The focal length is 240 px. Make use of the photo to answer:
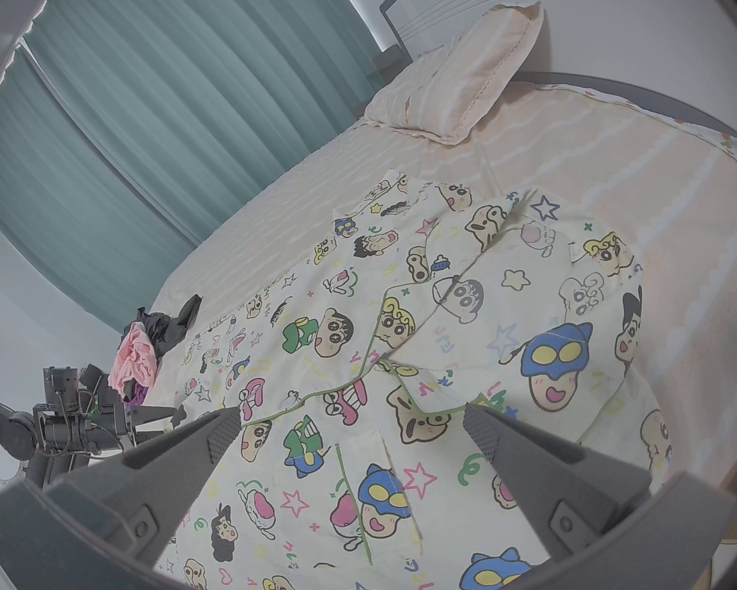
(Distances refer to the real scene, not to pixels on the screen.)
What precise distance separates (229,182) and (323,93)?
2.658 ft

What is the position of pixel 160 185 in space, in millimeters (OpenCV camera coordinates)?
(-1342, -722, 1115)

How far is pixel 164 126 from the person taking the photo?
92.0cm

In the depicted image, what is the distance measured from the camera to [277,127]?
1.172 m

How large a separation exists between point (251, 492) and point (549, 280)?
31.9 cm

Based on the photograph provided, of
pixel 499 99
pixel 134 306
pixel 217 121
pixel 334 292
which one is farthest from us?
pixel 134 306

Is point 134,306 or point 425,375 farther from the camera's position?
point 134,306

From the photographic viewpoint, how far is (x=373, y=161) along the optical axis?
519 mm

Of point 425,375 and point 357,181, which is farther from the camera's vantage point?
point 357,181

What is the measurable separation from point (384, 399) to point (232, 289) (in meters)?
0.452

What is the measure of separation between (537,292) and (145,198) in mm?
1978

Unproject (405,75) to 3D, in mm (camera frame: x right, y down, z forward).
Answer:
(154, -795, 674)

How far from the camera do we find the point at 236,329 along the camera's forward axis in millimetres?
361

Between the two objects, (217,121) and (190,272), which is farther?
(217,121)

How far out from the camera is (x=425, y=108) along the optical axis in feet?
1.411

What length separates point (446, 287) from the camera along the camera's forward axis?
0.214 metres

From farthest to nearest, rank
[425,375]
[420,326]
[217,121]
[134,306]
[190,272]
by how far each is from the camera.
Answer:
[134,306] > [217,121] > [190,272] > [420,326] > [425,375]

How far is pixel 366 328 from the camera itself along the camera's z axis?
0.231 m

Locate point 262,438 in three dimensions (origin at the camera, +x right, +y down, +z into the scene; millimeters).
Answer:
(-105, 146, 205)

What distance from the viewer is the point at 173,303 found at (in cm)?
76.2

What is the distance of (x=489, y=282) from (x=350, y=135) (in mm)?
945

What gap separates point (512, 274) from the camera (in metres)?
0.180

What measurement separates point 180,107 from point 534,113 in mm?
1678
